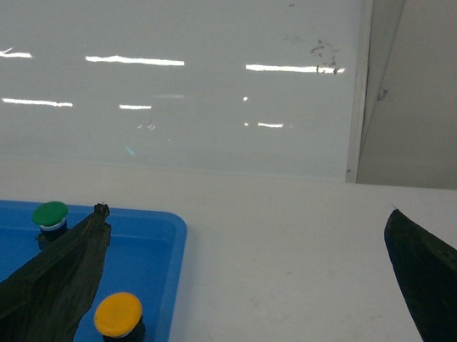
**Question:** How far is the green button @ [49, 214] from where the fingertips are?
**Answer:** 34.7 cm

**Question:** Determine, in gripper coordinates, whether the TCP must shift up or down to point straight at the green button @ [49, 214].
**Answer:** down

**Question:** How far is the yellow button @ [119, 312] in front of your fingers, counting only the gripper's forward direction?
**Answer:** 10.0 cm

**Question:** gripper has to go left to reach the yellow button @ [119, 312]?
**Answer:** yep

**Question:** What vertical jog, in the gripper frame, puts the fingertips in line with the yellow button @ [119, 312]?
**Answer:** down 19.0 cm

